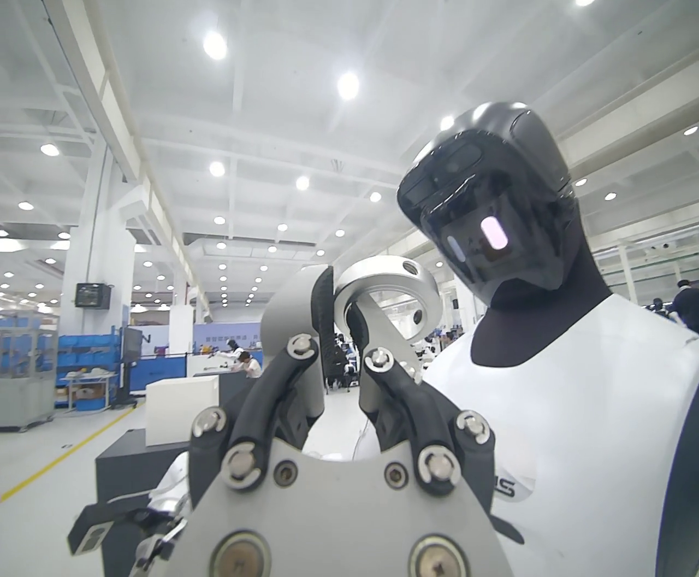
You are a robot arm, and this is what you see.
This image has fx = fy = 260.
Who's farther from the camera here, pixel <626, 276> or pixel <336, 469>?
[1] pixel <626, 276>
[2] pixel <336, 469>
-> [1] pixel <626, 276>
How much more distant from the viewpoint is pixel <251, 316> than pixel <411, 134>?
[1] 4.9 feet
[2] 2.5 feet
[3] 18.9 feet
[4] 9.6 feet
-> [4] 9.6 feet
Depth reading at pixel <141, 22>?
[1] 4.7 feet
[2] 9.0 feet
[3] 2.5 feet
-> [2] 9.0 feet
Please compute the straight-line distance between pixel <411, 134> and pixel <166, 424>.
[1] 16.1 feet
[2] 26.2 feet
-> [1] 16.1 feet
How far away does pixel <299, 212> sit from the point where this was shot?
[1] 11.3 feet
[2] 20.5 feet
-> [2] 20.5 feet
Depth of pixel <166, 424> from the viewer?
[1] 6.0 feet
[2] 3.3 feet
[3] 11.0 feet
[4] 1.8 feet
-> [2] 3.3 feet
